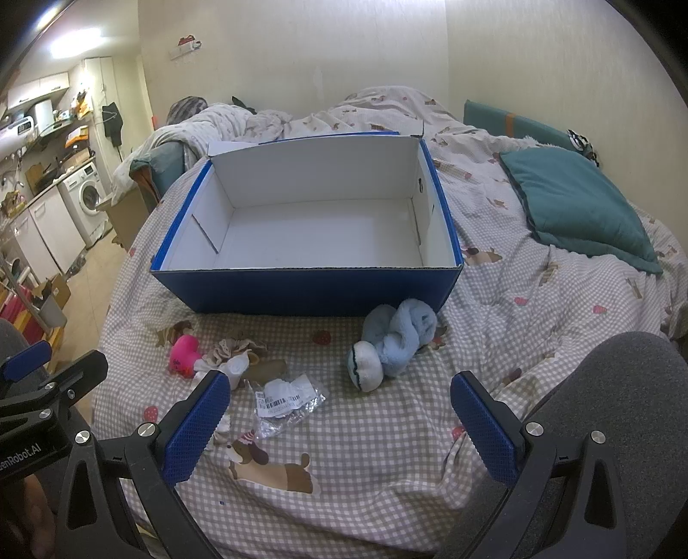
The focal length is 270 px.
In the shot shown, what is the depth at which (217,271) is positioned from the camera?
23.8 cm

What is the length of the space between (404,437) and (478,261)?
293 mm

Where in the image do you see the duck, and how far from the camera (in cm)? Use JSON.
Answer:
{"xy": [184, 348], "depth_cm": 25.8}

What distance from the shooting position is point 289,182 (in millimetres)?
404

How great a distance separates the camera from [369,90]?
3.714 ft

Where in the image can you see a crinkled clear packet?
[288,402]

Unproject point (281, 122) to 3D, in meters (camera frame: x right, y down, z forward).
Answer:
(-0.338, -0.981, 1.218)

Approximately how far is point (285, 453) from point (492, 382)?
20.9 centimetres

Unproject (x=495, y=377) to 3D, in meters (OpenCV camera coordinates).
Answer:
(0.157, 0.082, 0.230)

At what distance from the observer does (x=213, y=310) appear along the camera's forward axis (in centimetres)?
33.1

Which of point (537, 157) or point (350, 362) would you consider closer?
point (350, 362)

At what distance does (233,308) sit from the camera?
320 mm

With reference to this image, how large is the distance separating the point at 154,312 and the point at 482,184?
2.420 ft

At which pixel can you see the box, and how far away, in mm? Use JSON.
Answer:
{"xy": [301, 293], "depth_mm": 271}

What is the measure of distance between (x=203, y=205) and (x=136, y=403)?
0.29 meters

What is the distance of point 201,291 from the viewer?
11.10 inches

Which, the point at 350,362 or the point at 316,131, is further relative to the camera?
the point at 316,131

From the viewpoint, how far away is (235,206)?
447 mm

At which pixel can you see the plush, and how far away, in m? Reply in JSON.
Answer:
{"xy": [394, 344], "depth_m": 0.229}

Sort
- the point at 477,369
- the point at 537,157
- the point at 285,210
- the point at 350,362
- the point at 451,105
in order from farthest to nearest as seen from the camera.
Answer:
the point at 451,105, the point at 537,157, the point at 285,210, the point at 477,369, the point at 350,362

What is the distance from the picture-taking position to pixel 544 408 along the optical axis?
13.2 centimetres
